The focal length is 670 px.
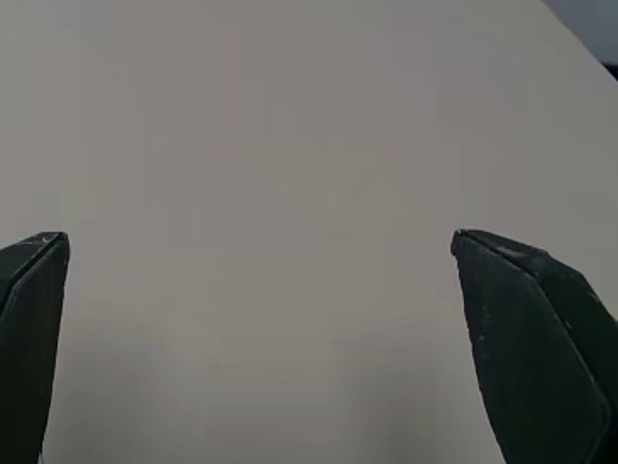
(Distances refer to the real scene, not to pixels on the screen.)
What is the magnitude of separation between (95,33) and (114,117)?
5.0cm

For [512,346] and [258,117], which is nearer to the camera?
[512,346]

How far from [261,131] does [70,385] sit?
116 millimetres

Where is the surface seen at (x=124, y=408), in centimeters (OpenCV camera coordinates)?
(-4.3, 4.1, 15.1)

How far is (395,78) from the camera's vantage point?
0.284 meters

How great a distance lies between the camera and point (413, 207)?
0.757ft

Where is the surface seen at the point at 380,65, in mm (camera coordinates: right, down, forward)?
(29, -70, 288)

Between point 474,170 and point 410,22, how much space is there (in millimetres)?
103

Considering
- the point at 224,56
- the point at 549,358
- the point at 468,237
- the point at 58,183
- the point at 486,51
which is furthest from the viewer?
the point at 486,51

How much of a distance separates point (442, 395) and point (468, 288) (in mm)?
67

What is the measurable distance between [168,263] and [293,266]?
3.7 cm

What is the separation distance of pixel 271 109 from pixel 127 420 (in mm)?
133

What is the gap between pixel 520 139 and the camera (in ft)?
0.917

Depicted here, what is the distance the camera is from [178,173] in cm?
20.8

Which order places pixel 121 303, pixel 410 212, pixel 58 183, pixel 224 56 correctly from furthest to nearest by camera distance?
1. pixel 224 56
2. pixel 410 212
3. pixel 58 183
4. pixel 121 303

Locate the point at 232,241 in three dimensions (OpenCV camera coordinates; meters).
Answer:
(-0.023, 0.003, 0.195)

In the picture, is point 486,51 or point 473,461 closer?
point 473,461

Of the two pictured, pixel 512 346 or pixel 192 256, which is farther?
pixel 192 256

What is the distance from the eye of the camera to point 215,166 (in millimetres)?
215

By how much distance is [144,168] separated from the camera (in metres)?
0.204

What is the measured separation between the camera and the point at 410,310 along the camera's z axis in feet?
0.651

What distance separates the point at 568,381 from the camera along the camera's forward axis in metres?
0.093

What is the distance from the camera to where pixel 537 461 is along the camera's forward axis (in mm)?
100
